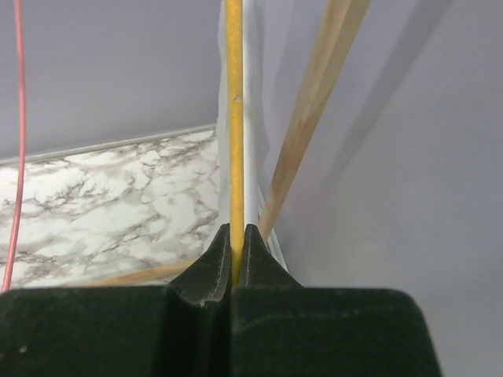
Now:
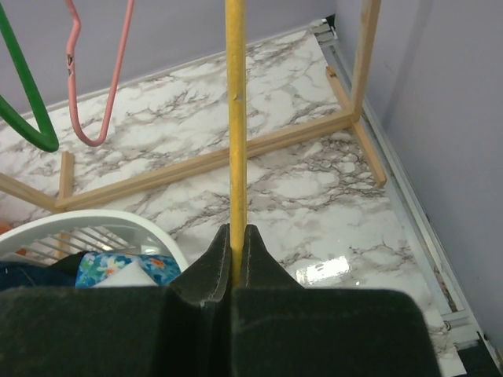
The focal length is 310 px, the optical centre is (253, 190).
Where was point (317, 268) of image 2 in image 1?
out of view
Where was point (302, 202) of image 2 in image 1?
hidden
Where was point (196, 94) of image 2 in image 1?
[93, 187]
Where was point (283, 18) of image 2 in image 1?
[192, 117]
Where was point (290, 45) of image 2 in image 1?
[197, 144]
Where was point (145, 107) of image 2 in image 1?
[30, 195]
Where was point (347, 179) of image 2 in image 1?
hidden
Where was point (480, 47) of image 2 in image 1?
[344, 244]
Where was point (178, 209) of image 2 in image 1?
hidden
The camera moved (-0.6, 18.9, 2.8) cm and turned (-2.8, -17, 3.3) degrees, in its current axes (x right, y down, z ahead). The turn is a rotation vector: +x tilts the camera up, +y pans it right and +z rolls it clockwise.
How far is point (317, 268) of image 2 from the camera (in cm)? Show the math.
Match in image 1: out of view, so can't triangulate
Estimated depth: about 49.5 cm
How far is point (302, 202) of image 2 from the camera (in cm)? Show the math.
Match in image 1: hidden, so can't triangulate
Estimated depth: about 54.3 cm
